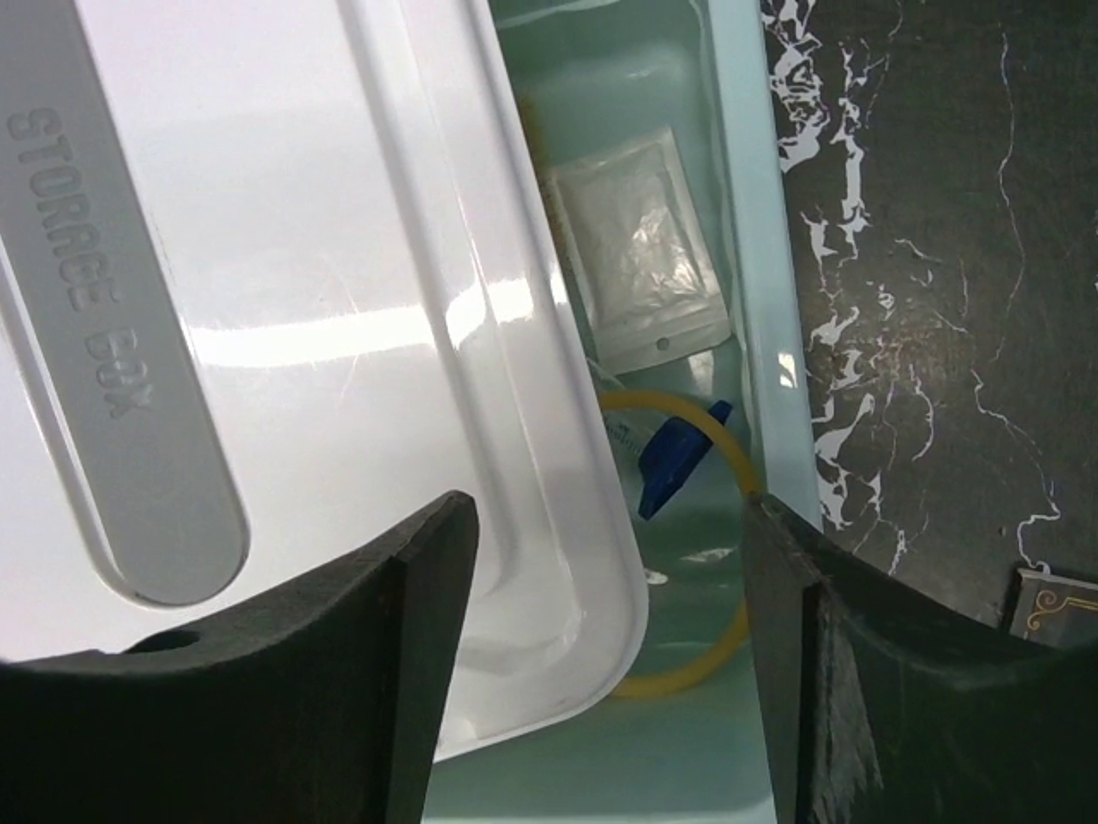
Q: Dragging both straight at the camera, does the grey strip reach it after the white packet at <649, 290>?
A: no
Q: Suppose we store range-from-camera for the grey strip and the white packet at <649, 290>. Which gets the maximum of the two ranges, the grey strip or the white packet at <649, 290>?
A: the white packet
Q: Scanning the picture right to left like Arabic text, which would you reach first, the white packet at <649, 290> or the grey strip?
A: the white packet
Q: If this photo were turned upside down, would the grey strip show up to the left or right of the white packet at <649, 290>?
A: right
